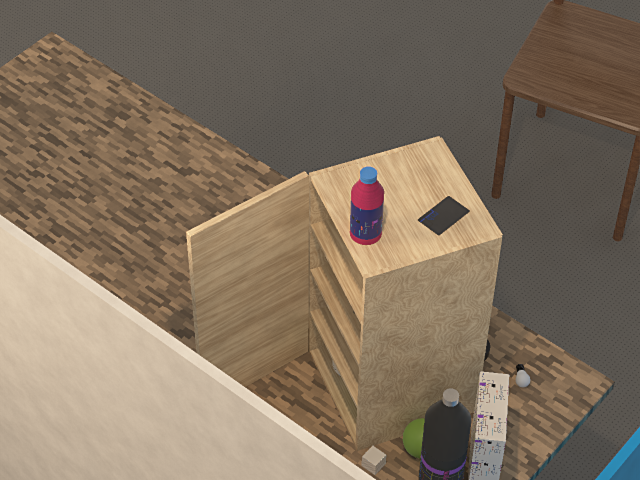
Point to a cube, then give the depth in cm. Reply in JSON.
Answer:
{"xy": [373, 460], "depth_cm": 311.6}

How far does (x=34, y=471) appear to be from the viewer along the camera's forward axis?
3.512 meters

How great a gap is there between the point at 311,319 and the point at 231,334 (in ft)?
0.691

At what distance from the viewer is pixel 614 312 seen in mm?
4376

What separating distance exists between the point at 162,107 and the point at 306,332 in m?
0.827

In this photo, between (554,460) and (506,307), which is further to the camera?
(506,307)

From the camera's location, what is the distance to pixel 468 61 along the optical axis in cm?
504.5

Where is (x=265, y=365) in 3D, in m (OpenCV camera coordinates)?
(-0.114, 0.262, 3.262)

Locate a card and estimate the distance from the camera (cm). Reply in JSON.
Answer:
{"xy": [443, 215], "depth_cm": 285.2}

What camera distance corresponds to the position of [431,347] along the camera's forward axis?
2.997m

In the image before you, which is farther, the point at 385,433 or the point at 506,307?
the point at 506,307

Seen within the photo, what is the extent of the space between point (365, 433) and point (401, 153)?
58.3cm

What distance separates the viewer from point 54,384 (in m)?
3.101

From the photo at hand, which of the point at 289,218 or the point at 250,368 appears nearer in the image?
the point at 289,218

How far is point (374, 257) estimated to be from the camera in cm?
278.6

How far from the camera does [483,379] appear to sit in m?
3.035

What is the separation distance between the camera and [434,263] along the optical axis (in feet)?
9.187

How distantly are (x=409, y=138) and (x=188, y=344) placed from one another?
166.1 centimetres

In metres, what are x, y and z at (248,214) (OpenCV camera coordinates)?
(-0.132, -0.047, 2.880)
